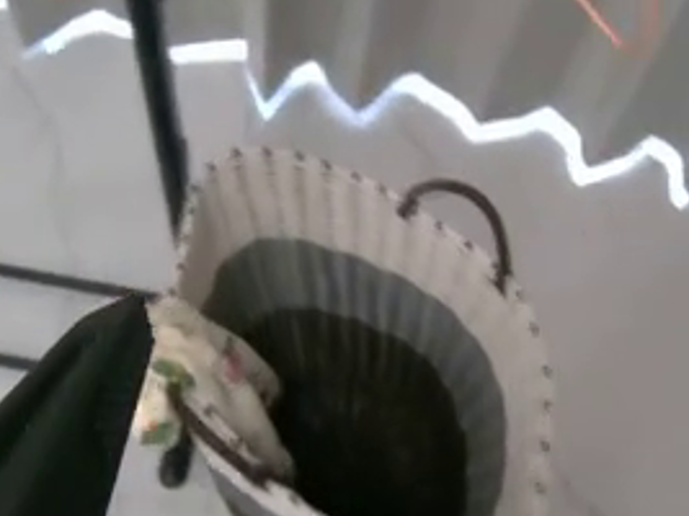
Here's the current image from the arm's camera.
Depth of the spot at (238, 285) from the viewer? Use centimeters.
Roughly 106.7 cm.
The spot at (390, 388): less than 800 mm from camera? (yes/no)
No
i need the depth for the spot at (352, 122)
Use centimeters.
Looks like 155.0 cm.
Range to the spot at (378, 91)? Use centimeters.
It's roughly 156.3 cm from the lens.
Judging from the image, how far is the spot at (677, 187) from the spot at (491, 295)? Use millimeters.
Estimated: 819 mm.
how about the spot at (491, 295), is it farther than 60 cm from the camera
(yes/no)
Yes
